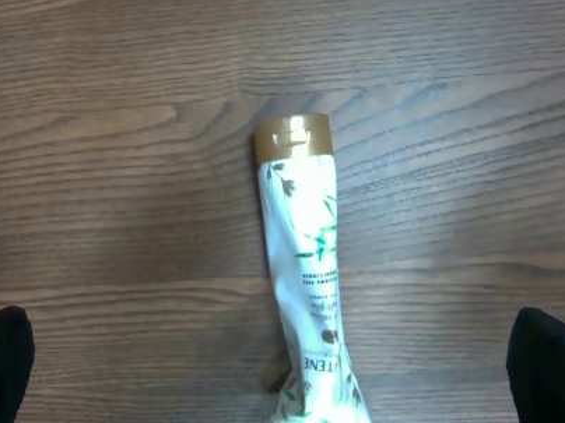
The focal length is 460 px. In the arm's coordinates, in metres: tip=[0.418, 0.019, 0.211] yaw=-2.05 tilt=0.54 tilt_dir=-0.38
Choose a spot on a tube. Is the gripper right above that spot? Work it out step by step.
Tube: at (305, 268)
Where the gripper would land: (279, 254)
Error right in the image: about 0.015 m
Error up in the image: about -0.007 m
Image right, in the arm's axes = (cos(yaw), sin(yaw)) = (cos(-2.05), sin(-2.05)) = (-0.461, -0.887)
Image up, in the arm's axes = (-sin(yaw), cos(yaw)) = (0.887, -0.461)
Move = error right * image right + error up * image up = 0.015 * (-0.461, -0.887) + (-0.007) * (0.887, -0.461) = (-0.013, -0.010) m
Target = tip + move = (0.418, 0.019) + (-0.013, -0.010) = (0.405, 0.009) m
Distance to move = sqrt((-0.013)^2 + (-0.010)^2) = 0.016 m
Lined up (within 0.02 m)? 0.016 < 0.02, so yes
